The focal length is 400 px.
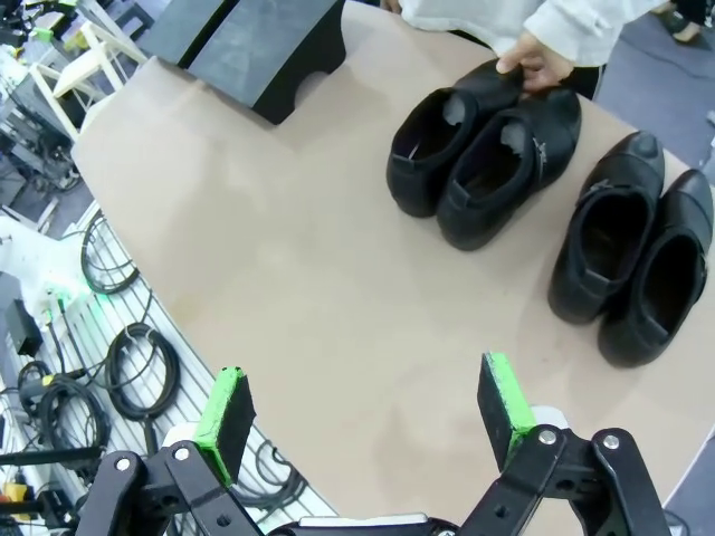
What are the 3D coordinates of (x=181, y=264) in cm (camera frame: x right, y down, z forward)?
(-24.9, -2.4, 53.5)

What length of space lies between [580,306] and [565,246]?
5.8cm

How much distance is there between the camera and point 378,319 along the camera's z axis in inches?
17.37

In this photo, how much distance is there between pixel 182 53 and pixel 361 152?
1.377 ft

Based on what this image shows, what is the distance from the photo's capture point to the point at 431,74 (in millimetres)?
531

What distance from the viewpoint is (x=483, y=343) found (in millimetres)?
405

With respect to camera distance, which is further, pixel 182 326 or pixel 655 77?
pixel 655 77

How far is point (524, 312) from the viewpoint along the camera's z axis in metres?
0.403

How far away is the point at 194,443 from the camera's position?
0.089 meters

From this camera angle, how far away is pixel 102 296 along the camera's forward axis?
2.453 feet

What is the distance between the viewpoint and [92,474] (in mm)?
601

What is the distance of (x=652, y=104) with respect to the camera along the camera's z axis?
130.4 cm

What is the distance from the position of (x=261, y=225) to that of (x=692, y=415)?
574 mm

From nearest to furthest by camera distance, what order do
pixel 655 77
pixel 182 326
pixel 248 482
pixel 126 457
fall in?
pixel 126 457 < pixel 182 326 < pixel 248 482 < pixel 655 77

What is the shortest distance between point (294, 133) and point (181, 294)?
0.910 ft

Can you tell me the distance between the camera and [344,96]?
1.822 feet

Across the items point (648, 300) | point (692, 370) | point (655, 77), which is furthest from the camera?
point (655, 77)

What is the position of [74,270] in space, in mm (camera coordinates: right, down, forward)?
(-634, -22, 751)

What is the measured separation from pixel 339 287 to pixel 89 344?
612mm

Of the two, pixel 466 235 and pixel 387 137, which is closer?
pixel 466 235

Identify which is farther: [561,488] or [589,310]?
[589,310]

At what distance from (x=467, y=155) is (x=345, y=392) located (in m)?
0.276

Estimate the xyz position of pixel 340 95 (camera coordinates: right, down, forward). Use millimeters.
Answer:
(-27, -274, 559)
